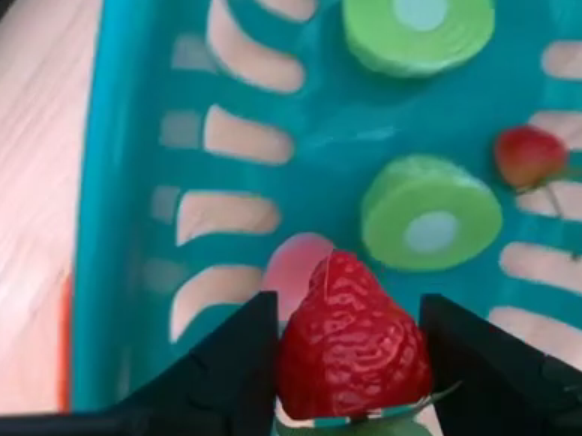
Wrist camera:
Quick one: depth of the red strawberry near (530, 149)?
About 6.8 inches.

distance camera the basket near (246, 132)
Estimated at 6.5 inches.

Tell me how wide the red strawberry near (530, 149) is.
About 0.9 inches.

